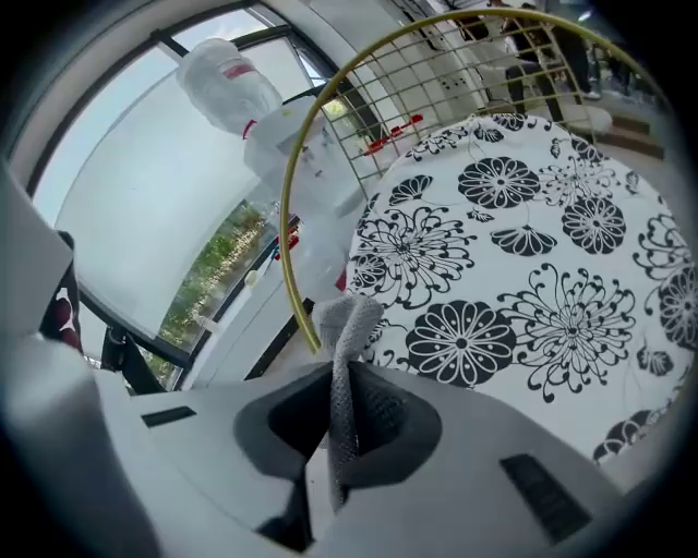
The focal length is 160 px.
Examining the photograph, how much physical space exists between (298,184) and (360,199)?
257mm

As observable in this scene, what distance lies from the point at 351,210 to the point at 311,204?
163 millimetres

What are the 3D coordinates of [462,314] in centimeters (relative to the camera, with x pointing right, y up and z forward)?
(11.0, -2.9, 13.3)

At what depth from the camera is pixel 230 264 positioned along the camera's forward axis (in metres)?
1.07

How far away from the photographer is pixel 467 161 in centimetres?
16.6

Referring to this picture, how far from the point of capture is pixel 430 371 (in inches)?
4.73

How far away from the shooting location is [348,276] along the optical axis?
0.21 m

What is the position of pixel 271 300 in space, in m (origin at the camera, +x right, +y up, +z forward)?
(-0.441, -0.102, 0.941)

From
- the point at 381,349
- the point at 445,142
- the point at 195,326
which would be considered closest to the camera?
the point at 381,349

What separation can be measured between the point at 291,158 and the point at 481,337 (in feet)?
1.10

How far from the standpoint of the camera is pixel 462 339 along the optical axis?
0.403ft

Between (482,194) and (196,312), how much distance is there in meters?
1.57

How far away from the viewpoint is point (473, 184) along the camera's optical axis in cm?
16.7

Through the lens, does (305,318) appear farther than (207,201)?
No

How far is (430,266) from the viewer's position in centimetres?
17.4

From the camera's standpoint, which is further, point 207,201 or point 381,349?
point 207,201

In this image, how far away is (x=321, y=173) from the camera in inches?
21.42

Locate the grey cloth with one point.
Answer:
(346, 327)
